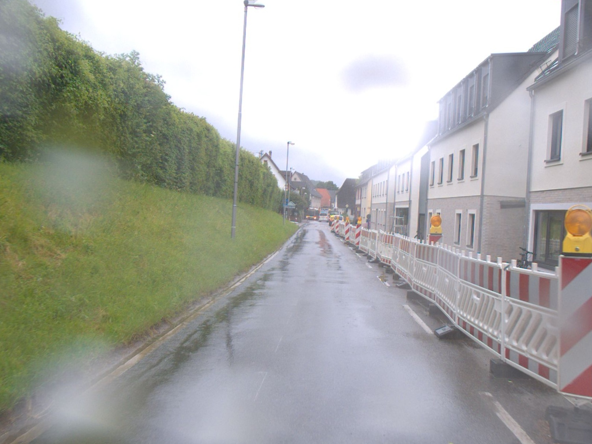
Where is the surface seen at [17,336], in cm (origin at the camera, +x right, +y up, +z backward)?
(-247, -96, -566)

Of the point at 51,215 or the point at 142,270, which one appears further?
the point at 142,270

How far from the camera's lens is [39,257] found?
7.69m

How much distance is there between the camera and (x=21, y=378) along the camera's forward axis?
192 inches

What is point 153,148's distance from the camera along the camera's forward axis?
76.6 feet

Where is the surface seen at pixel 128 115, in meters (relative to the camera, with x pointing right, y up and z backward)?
(-5.13, 3.11, -19.42)

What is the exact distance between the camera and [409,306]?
11621 millimetres

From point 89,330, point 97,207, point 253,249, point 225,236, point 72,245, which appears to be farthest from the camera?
point 253,249

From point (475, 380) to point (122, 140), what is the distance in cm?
1643

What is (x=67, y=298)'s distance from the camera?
23.1 feet

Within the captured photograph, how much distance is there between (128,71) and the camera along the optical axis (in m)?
19.6

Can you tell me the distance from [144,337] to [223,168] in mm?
30841

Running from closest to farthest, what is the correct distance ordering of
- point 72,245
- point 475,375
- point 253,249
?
point 475,375 < point 72,245 < point 253,249

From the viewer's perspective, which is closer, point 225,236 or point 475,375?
point 475,375

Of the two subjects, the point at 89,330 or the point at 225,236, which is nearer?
the point at 89,330

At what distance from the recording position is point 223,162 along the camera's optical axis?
3795 cm

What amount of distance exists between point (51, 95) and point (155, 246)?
4.22 meters

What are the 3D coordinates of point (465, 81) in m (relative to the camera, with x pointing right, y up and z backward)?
(8.35, 6.57, -31.12)

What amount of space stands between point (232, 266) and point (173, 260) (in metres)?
3.91

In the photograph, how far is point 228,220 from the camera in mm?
26128

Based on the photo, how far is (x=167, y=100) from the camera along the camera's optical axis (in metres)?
23.0

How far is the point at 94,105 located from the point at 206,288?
6.55 meters

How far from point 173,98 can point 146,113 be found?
5.71 feet
